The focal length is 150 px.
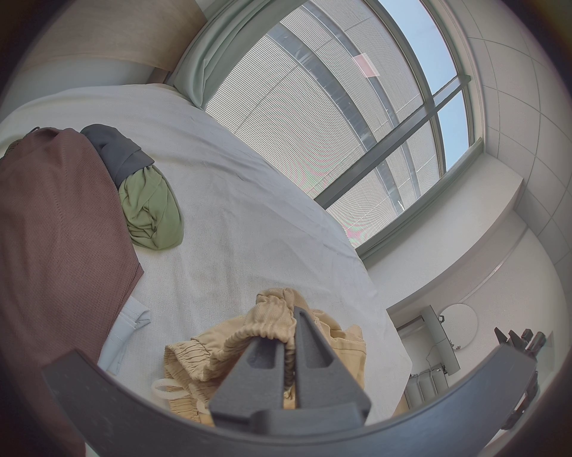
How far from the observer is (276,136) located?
3.497 feet

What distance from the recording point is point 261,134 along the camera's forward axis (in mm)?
1031

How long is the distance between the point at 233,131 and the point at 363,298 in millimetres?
1321

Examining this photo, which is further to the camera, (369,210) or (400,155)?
(369,210)

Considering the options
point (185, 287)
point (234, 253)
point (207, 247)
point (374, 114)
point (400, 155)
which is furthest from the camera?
point (400, 155)

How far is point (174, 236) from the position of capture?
198mm

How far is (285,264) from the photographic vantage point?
1.298ft

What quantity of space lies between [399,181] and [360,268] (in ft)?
3.862

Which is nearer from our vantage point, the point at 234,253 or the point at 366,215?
the point at 234,253

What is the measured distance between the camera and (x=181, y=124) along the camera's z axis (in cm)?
42.9

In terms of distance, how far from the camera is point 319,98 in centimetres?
92.0

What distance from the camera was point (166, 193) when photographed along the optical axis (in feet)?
0.686

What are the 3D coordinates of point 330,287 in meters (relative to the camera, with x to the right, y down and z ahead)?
(0.153, 0.198, 0.493)

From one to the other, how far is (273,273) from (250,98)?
1119 mm

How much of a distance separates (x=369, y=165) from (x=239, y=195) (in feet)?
4.295

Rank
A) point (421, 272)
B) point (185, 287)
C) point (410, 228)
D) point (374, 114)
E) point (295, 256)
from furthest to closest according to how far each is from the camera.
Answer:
1. point (410, 228)
2. point (421, 272)
3. point (374, 114)
4. point (295, 256)
5. point (185, 287)

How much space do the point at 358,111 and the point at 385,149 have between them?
428mm

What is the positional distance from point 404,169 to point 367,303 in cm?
153.0

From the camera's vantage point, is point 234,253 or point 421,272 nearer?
point 234,253

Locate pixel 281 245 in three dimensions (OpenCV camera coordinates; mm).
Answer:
(-12, 48, 437)

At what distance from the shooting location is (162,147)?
28.8 cm

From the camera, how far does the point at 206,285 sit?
0.682 feet

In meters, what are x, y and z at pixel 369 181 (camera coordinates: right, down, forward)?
(0.846, -0.482, 1.398)
